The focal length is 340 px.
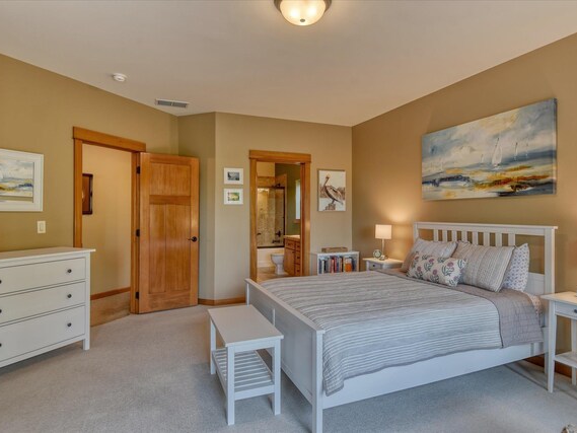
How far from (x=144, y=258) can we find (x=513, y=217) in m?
4.16

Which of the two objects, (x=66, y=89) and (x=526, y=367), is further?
(x=66, y=89)

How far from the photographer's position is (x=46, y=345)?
2.91 meters

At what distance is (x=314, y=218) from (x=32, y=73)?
12.3ft

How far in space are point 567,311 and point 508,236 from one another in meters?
0.83

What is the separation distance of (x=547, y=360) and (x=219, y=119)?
4.45 meters

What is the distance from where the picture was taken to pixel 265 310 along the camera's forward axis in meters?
2.82

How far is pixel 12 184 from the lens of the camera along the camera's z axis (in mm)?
3162

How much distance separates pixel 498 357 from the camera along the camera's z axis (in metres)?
2.44

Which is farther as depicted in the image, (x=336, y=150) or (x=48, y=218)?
(x=336, y=150)

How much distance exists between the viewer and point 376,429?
79.2 inches

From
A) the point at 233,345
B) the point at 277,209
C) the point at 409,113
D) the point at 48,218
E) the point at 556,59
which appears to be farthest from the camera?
the point at 277,209

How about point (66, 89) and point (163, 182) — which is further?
point (163, 182)

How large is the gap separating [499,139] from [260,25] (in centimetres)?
239

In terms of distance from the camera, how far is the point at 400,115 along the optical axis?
440 centimetres

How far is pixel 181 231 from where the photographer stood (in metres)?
4.61

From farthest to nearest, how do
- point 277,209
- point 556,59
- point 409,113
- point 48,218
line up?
1. point 277,209
2. point 409,113
3. point 48,218
4. point 556,59

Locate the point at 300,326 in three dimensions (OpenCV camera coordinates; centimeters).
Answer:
(8, 68, 209)

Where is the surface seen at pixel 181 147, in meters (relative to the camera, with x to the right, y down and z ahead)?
(-1.57, -1.01, 4.96)

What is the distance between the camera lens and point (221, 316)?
260cm

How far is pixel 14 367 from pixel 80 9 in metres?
2.88

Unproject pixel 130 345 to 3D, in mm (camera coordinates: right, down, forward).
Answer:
(-1553, 1267, 3360)

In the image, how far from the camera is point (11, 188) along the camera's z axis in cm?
315
